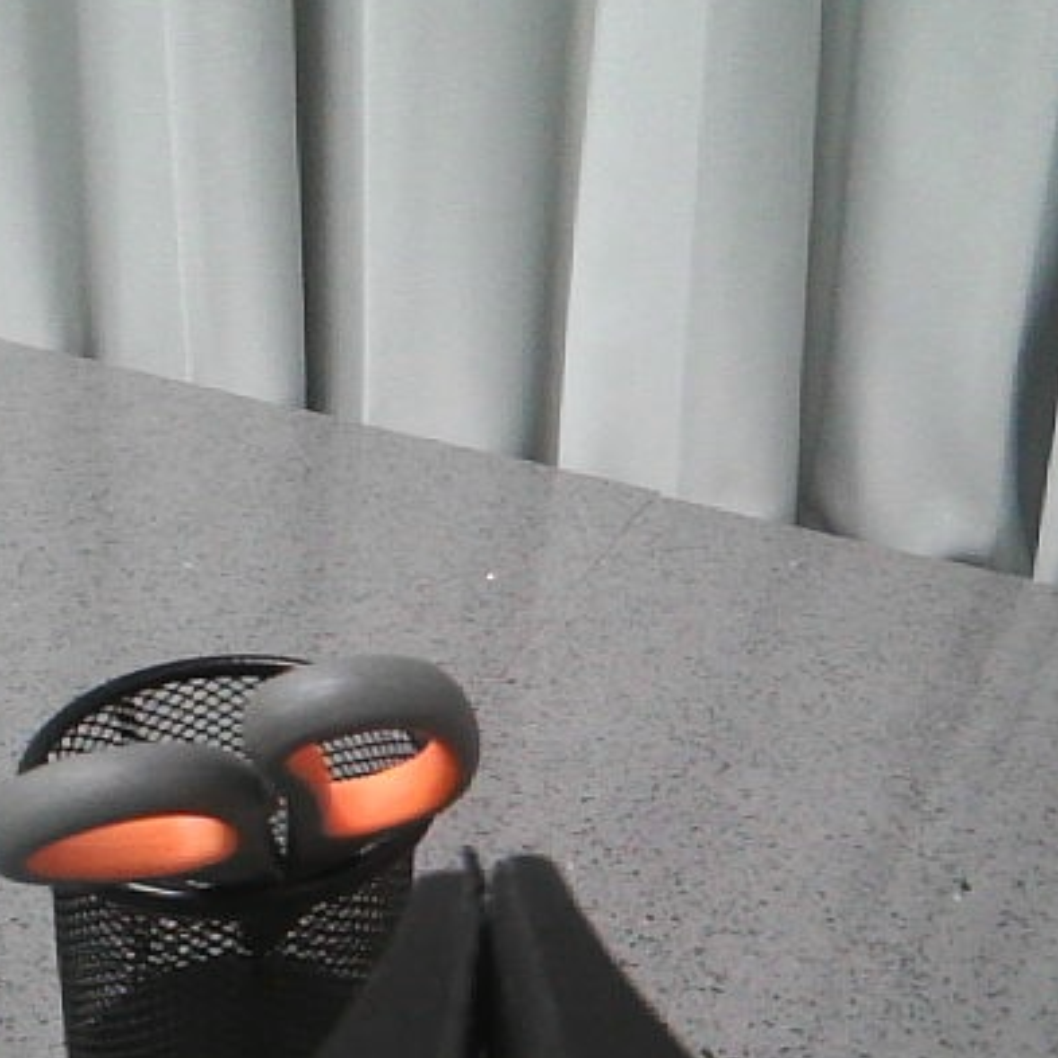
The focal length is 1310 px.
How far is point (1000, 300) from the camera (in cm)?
63.6
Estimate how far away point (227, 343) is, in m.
0.77
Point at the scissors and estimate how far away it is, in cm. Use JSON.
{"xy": [332, 720], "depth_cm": 18.3}
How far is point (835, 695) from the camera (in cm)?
52.6
